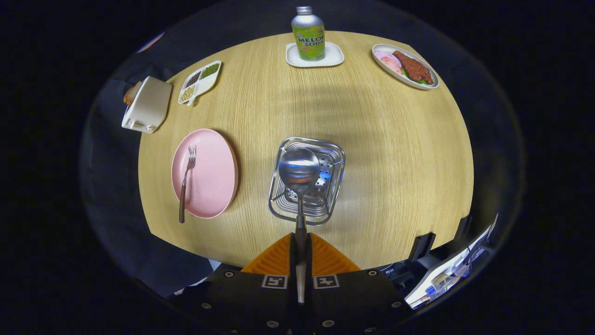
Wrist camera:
how far the fork at [186, 179] from the pink plate at [211, 175] -> Approximately 8.3 centimeters
Does the fork at [186, 179] lie beyond 60 centimeters of the camera? Return a boolean. -> False
What's the camera's distance to the pink plate at [211, 175]? -> Approximately 28.4 centimeters
Distance of point [282, 132] from the lens? -> Approximately 27.3 centimeters
the depth at point [267, 167]? -> Approximately 27.5 centimeters
